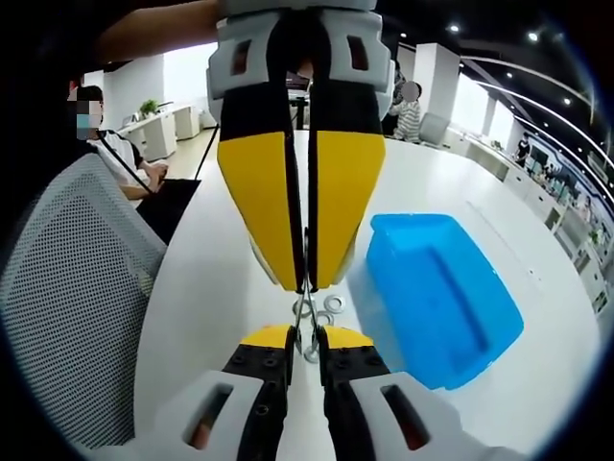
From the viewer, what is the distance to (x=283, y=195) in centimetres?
5.4

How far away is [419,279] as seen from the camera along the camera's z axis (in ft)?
0.64

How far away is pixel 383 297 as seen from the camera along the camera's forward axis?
176mm

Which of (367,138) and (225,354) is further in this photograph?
(225,354)

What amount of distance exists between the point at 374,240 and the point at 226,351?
6.51 inches

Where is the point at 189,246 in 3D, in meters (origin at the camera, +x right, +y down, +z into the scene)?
(-0.141, 0.014, 0.211)

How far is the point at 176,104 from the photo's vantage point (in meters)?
2.90

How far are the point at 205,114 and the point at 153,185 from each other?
383.6cm

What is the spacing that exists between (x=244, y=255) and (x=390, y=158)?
0.47 m

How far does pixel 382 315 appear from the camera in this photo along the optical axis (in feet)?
0.55

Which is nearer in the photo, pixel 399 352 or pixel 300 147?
pixel 399 352

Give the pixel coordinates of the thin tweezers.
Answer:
(305, 307)

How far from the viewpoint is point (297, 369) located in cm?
12.8

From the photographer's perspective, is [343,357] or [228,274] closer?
[343,357]

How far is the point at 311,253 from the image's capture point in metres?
0.06

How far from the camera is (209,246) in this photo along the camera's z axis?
0.706 feet

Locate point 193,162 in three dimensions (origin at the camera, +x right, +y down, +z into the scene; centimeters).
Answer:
(-149.0, -93.5, 221.1)

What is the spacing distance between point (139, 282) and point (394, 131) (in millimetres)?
2362
